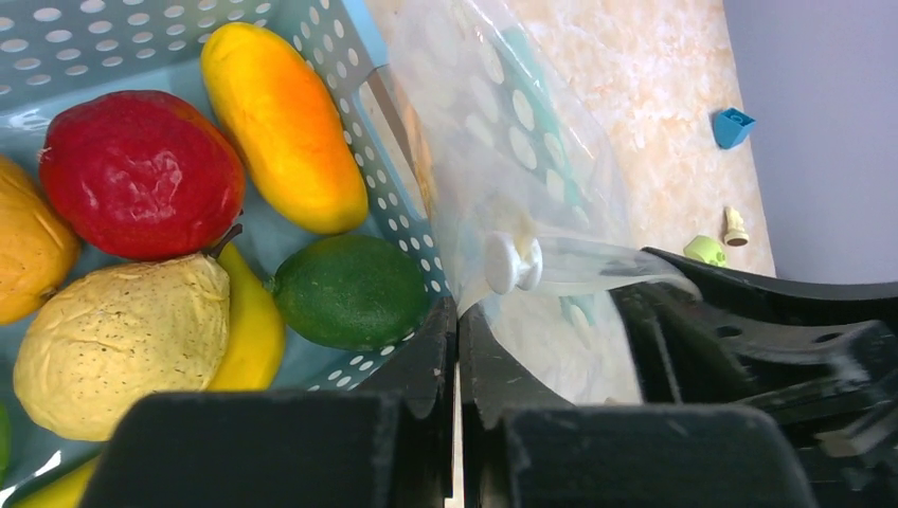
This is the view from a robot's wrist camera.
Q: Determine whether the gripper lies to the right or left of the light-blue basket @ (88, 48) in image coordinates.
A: right
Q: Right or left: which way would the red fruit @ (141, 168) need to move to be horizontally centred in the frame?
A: right
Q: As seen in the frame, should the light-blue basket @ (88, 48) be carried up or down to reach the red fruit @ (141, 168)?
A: down
